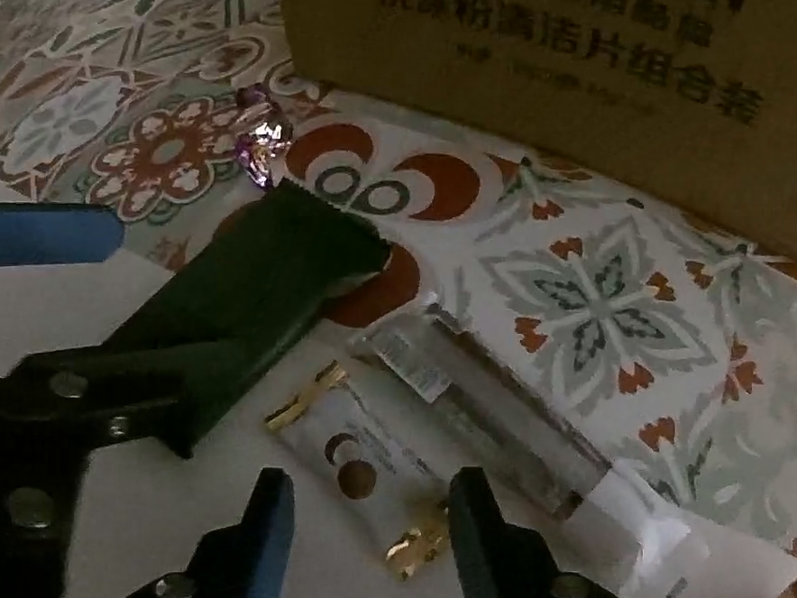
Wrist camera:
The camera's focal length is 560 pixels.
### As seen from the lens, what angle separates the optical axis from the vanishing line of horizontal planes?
55 deg

